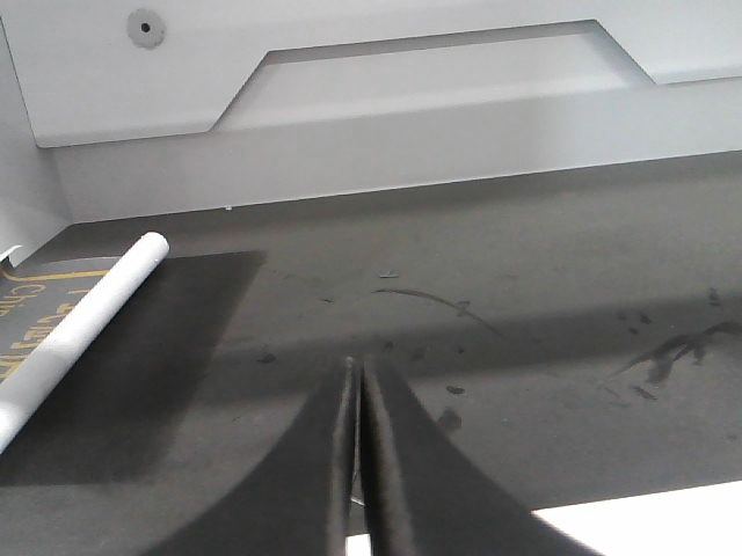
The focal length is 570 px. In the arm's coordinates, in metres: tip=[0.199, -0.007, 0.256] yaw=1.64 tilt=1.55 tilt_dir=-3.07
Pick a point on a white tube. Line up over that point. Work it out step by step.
White tube: pixel (35, 379)
Spot straight below the gripper: below the picture
Gap right in the picture ≈ -0.250 m
Gap up in the picture ≈ 0.267 m
Picture right, in the arm's axes = (cos(yaw), sin(yaw)) = (cos(1.64), sin(1.64)) = (-0.069, 0.998)
Picture up, in the arm's axes = (-sin(yaw), cos(yaw)) = (-0.998, -0.069)
Move = gap right × picture right + gap up × picture up = -0.250 × (-0.069, 0.998) + 0.267 × (-0.998, -0.069) = (-0.249, -0.268) m
Target = tip + move = (0.199, -0.007) + (-0.249, -0.268) = (-0.050, -0.275) m
Distance to move = √((-0.249)² + (-0.268)²) = 0.366 m
Lined up before moving (within 0.02 m)? 0.366 ≥ 0.02, so no
